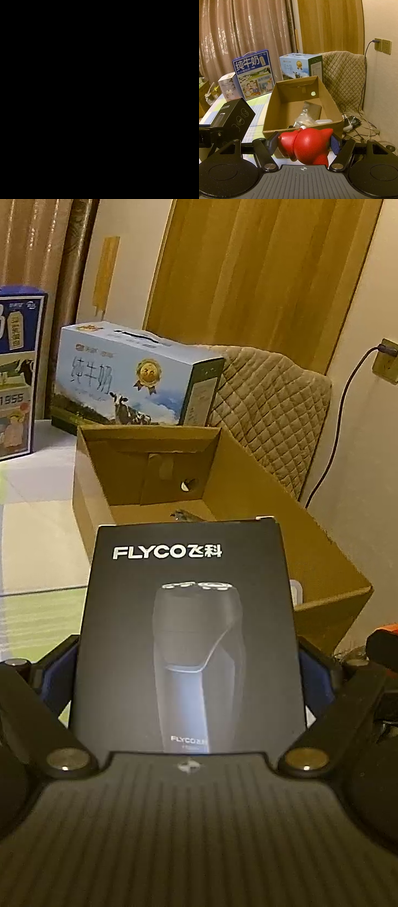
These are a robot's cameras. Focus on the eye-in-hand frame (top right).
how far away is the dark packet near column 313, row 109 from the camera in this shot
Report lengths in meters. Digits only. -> 0.480
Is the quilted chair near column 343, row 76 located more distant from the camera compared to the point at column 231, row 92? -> Yes.
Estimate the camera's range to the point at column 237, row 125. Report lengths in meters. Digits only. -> 0.162
